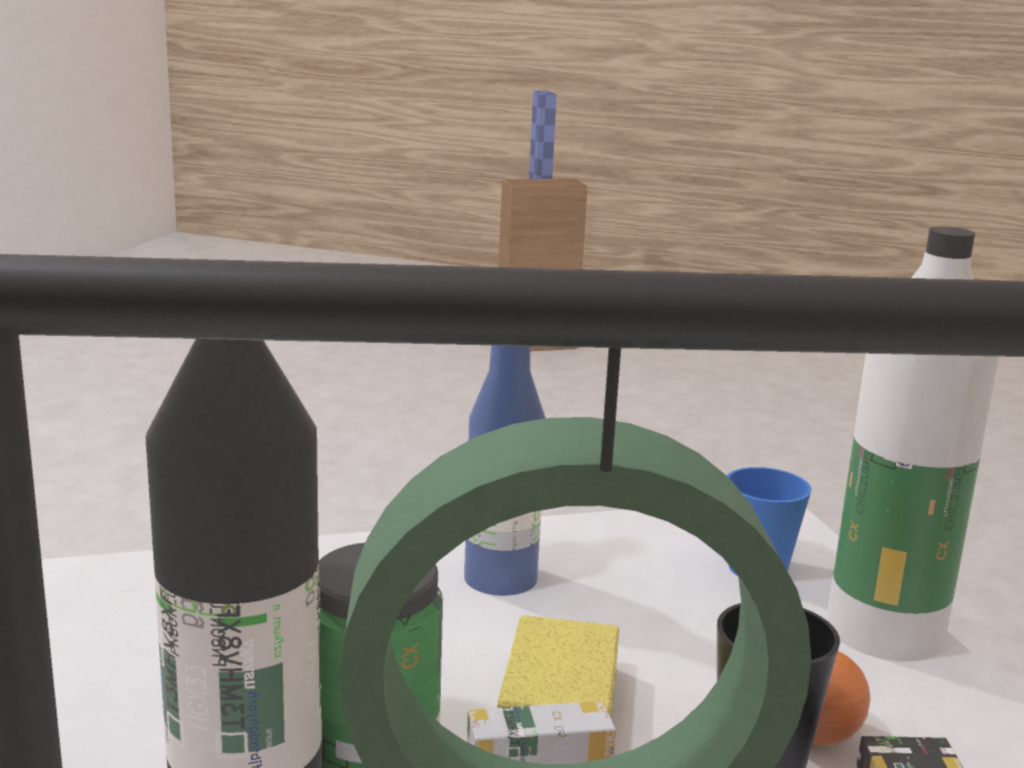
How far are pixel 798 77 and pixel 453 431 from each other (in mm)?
1855

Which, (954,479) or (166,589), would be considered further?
(954,479)

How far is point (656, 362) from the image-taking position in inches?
138.20

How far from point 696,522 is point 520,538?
71.1 cm

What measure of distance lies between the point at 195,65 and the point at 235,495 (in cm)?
432.1

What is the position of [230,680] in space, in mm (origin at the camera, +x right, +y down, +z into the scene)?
(-148, 156, 629)

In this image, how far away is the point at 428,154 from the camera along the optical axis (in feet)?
14.459

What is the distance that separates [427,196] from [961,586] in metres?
2.692

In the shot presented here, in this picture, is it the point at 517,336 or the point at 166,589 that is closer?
the point at 517,336

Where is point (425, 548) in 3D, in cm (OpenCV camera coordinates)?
(-1.6, 3.1, 22.4)

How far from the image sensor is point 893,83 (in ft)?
12.640

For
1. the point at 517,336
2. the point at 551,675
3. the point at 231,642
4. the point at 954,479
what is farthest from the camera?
the point at 954,479

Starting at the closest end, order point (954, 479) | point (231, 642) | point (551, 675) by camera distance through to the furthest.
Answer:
1. point (231, 642)
2. point (551, 675)
3. point (954, 479)

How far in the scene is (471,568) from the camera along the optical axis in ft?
3.107

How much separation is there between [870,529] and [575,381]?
2.468m

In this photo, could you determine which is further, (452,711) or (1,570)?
(452,711)

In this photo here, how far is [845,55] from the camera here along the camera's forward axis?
387.0 centimetres

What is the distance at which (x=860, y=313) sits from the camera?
20.6 cm

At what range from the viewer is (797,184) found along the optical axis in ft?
13.258

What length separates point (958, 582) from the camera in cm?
231.2

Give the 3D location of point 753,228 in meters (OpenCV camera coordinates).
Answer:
(0.834, -0.537, 4.131)

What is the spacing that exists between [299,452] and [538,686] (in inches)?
9.99

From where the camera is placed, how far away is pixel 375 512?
2.493 m
